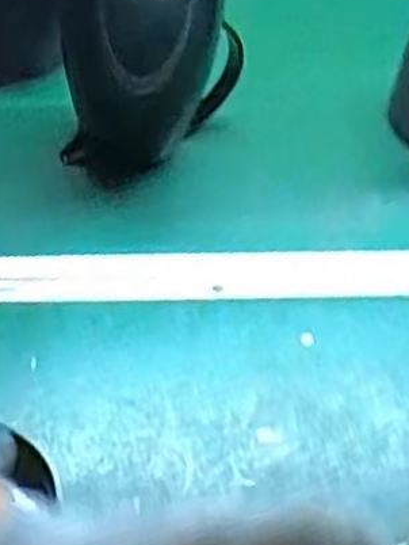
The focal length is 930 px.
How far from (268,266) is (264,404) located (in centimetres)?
12.5

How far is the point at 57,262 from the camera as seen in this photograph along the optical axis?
712mm

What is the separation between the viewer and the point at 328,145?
85.5cm

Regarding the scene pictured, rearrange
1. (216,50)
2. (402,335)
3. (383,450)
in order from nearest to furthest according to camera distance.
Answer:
(383,450) → (402,335) → (216,50)

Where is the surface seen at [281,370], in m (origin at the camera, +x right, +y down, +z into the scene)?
(0.056, 0.071, 0.676)

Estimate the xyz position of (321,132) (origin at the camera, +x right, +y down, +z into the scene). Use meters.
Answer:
(0.108, -0.129, 0.859)

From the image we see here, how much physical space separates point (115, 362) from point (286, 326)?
132 mm

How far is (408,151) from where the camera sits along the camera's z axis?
2.905 ft

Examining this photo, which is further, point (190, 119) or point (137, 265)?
point (190, 119)

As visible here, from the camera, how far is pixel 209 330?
0.692 meters

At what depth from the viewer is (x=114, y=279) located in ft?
2.324

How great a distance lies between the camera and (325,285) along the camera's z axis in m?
0.731

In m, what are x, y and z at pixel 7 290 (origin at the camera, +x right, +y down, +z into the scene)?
(-0.146, 0.014, 0.691)

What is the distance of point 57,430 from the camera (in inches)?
25.00

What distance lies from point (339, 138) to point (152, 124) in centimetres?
17.7

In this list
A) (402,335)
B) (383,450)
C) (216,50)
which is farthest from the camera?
(216,50)

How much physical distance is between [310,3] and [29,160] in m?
0.390

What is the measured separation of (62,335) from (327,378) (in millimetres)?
194

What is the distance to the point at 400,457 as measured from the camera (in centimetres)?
63.4

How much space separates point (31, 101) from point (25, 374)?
30.0 cm

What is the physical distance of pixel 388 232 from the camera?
2.753 ft

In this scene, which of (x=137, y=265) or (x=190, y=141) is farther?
(x=190, y=141)

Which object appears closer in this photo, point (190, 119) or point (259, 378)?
point (259, 378)
